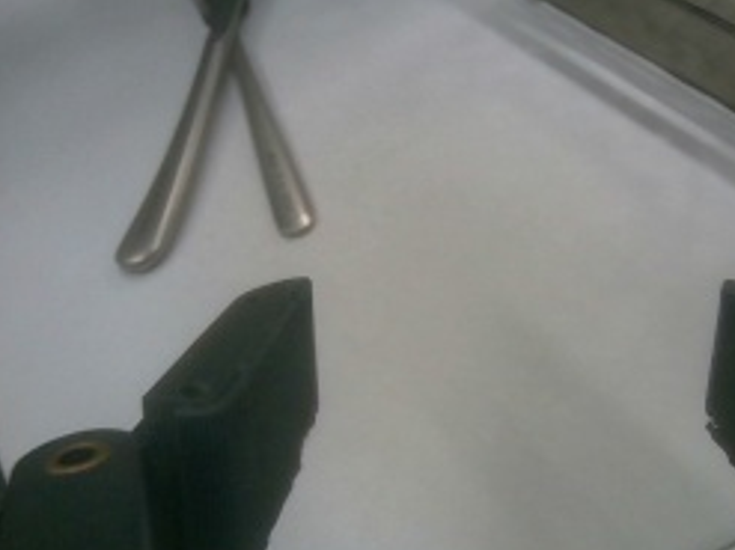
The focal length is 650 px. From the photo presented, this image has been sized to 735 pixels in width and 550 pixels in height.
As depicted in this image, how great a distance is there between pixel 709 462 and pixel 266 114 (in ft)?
0.649

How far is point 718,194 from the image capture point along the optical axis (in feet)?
0.622

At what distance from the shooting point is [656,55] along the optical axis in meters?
0.217

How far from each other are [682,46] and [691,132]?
2.9 centimetres

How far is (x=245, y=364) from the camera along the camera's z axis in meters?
0.076

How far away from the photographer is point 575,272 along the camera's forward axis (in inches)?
7.45

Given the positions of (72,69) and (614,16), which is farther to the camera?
(72,69)

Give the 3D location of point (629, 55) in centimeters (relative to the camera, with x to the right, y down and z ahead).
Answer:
(9.7, -8.2, 23.0)

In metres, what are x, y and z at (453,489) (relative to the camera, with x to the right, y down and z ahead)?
(0.023, 0.056, 0.166)

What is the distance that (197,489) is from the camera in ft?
0.224

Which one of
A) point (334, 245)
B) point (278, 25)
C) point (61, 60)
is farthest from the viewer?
point (61, 60)

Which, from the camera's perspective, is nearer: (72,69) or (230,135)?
(230,135)

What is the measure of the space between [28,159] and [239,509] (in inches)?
10.20

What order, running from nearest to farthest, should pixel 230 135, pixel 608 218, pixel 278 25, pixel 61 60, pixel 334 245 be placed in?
pixel 608 218
pixel 334 245
pixel 230 135
pixel 278 25
pixel 61 60

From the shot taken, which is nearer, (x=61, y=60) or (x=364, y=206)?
(x=364, y=206)

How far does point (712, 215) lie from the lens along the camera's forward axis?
18.7 cm

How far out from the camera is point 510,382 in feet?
0.580

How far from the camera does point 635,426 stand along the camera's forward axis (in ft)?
0.527

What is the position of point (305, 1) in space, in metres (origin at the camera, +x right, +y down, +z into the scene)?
(-0.027, -0.124, 0.299)

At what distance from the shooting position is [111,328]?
8.87 inches

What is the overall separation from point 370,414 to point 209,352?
0.110m

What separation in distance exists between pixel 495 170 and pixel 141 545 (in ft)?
0.601
